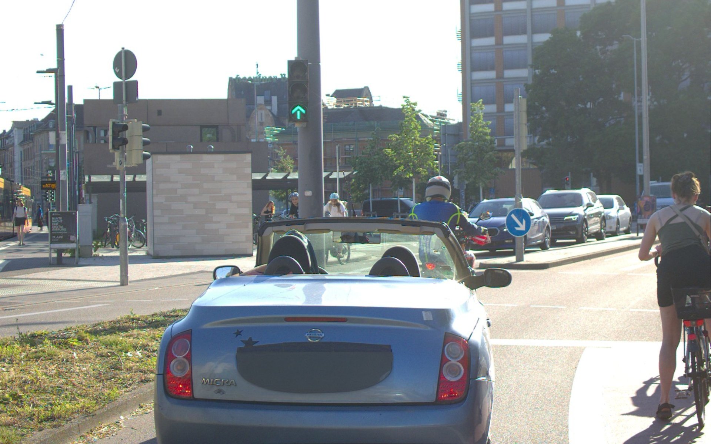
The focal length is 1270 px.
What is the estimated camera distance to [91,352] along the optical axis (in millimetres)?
11215

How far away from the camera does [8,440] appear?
7.25 meters

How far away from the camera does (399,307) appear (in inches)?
236

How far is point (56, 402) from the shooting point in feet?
28.8

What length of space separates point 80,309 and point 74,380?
932 cm

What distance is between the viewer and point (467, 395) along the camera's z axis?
5824 mm

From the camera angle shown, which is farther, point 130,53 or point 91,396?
point 130,53

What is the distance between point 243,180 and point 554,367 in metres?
23.9

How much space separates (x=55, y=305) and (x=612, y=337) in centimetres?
961

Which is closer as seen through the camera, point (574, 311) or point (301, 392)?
point (301, 392)

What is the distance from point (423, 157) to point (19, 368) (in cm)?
4436

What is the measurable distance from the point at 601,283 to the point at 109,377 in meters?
13.4

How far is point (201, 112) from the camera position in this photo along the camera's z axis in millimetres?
72187

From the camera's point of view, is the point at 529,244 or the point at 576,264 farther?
the point at 529,244

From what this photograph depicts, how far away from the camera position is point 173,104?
71.9m

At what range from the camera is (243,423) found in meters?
5.76

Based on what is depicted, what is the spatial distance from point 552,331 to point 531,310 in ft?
8.13

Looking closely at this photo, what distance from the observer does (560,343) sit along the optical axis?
44.1 ft

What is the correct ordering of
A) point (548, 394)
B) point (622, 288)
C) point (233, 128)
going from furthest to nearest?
point (233, 128)
point (622, 288)
point (548, 394)

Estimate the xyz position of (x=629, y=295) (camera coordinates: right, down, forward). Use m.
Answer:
(4.27, 1.20, 19.58)

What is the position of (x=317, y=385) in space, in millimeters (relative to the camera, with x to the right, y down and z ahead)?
(-161, 760, 5782)

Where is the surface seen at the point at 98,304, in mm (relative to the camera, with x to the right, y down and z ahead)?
(-3955, 1343, 19685)

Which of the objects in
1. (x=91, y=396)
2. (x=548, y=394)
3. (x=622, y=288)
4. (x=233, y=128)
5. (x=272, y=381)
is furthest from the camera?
(x=233, y=128)
